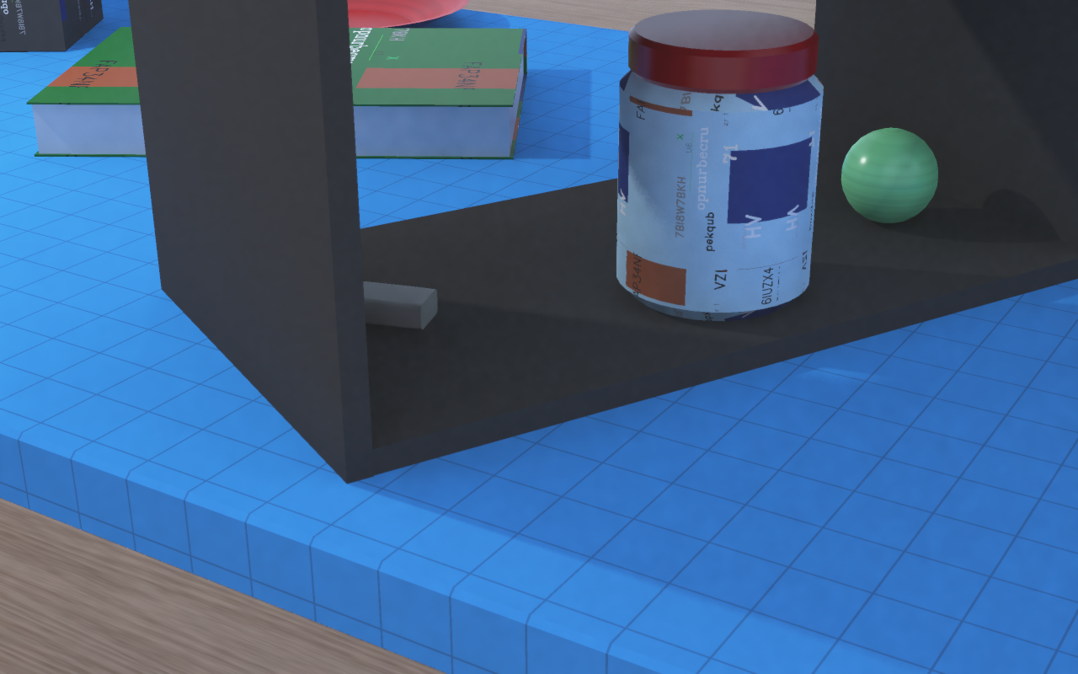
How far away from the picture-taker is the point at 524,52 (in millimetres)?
902

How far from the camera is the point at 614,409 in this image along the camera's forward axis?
0.511 meters

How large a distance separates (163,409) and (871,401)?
0.781 ft

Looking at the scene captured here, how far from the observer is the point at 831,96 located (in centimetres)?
73.2

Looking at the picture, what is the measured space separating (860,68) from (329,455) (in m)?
0.358

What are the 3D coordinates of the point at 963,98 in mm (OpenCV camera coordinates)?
(183, -103, 658)

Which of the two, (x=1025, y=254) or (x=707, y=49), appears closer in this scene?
(x=707, y=49)

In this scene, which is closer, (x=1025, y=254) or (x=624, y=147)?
(x=624, y=147)

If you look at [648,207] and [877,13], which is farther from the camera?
[877,13]

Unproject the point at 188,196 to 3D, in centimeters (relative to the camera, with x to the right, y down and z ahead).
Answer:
(-12.6, -5.0, 54.8)

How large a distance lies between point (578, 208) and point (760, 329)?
0.473ft

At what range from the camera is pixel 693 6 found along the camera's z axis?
5.276 meters

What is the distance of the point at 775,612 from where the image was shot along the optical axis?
404 mm

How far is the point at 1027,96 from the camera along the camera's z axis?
2.057ft

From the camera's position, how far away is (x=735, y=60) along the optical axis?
51.2 centimetres

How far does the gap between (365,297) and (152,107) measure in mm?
107

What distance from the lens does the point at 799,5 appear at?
5281mm
